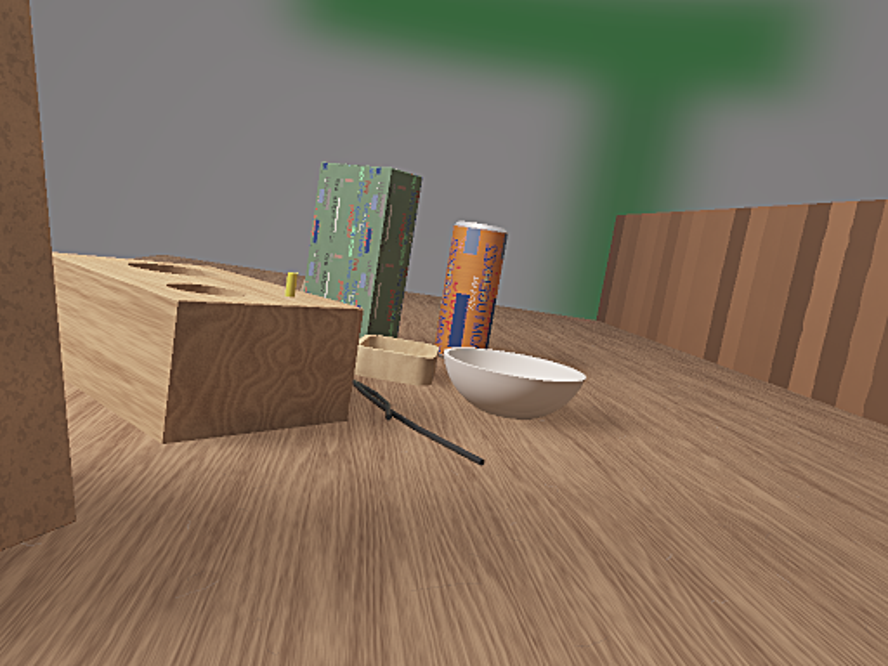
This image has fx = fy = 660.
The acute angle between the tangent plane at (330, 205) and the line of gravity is 0 deg.
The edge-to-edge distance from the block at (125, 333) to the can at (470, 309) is 232 mm.
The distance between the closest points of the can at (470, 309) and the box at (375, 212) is 43 mm.
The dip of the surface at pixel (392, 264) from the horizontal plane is 90 deg.
